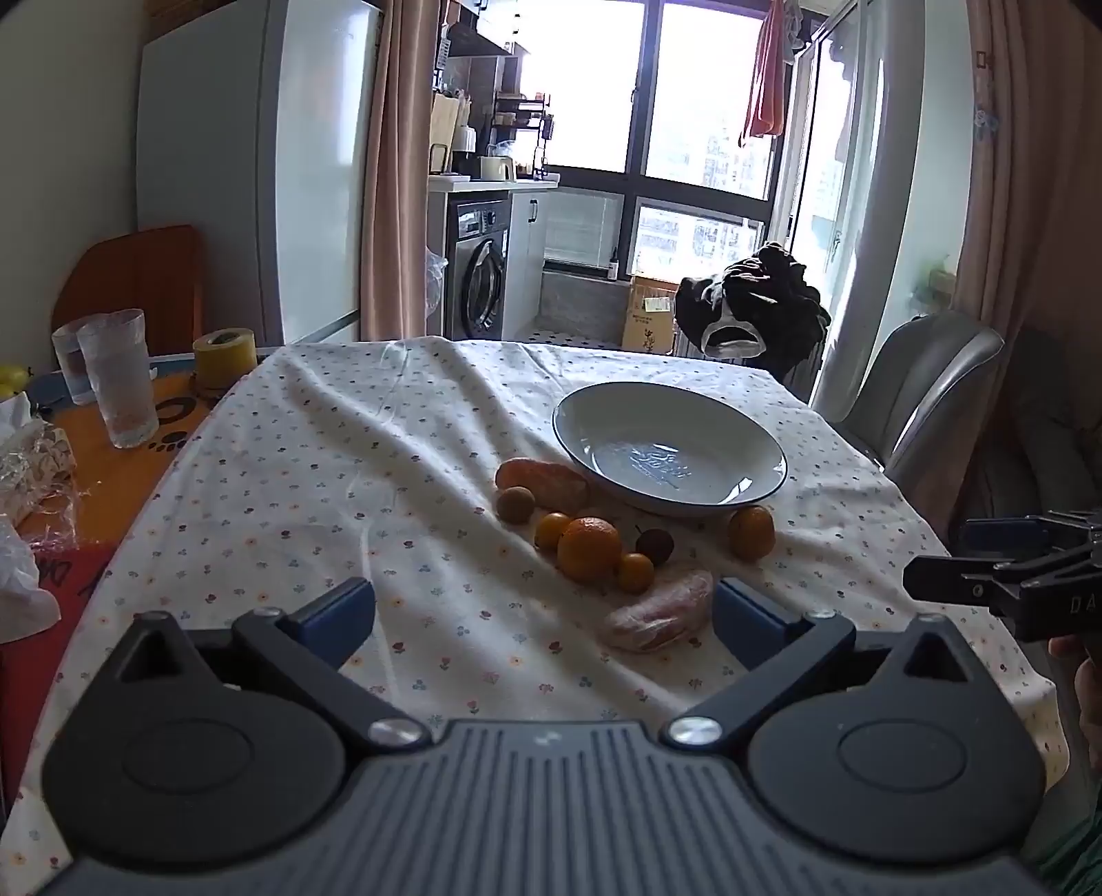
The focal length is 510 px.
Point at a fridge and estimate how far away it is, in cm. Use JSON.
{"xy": [254, 98], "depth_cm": 72.0}
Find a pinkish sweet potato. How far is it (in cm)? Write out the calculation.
Location: (560, 489)
Opposite edges: (500, 467), (588, 499)
Size in the image = √((588 − 500)² + (499 − 467)²) = 94 px
True size ≈ 7.2 cm
Depth = focal length × true size / size in the image = 510 × 7.2 / 94 = 39.1 cm
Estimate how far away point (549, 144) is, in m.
2.60
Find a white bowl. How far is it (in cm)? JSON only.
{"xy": [671, 452], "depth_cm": 46.6}
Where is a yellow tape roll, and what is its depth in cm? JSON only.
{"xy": [224, 353], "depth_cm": 49.4}
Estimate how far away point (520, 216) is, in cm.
226.2
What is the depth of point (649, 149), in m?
2.46
